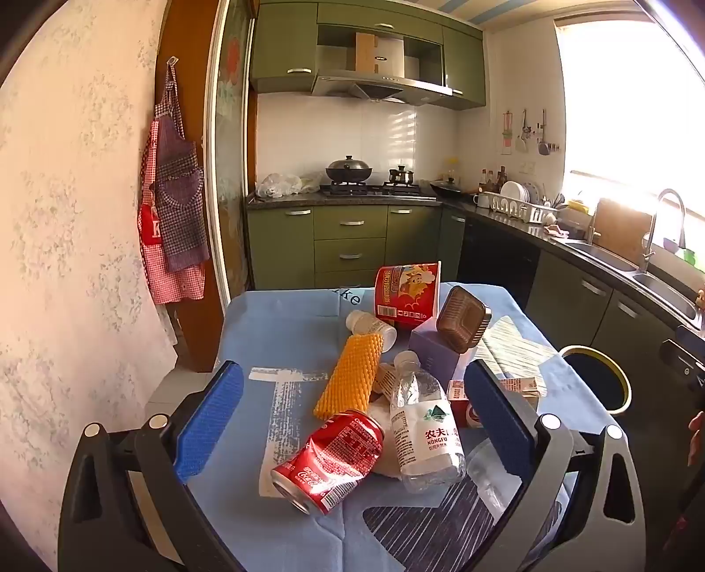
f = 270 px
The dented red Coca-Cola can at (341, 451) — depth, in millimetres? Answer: 222 millimetres
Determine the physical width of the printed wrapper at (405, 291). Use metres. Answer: 0.105 metres
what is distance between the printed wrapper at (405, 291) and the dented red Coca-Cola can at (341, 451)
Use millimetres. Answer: 276 millimetres
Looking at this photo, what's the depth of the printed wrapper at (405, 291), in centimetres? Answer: 43.3 centimetres
